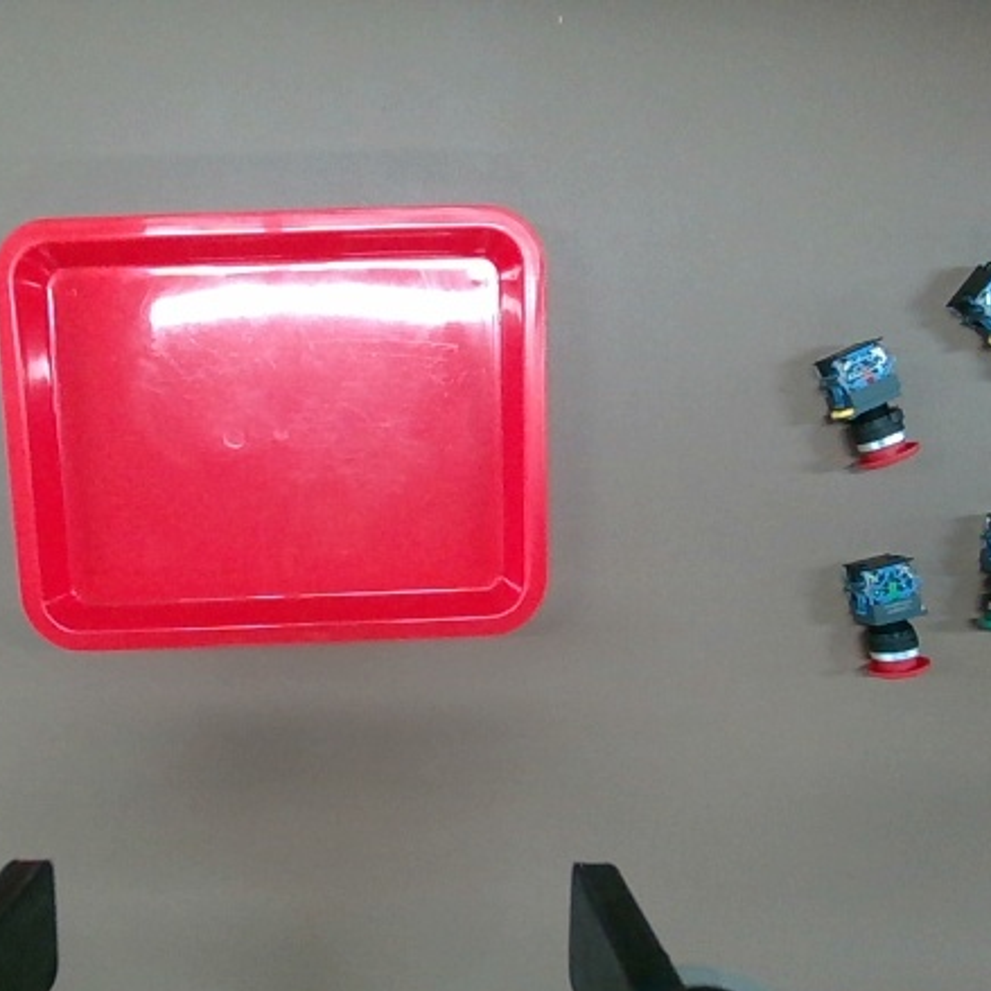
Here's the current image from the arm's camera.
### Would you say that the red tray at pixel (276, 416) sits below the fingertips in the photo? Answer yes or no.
No

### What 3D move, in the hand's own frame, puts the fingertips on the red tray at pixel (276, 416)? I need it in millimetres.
50 millimetres to the left, 113 millimetres up, 407 millimetres forward

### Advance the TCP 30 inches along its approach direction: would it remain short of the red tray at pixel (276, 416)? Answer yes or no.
No

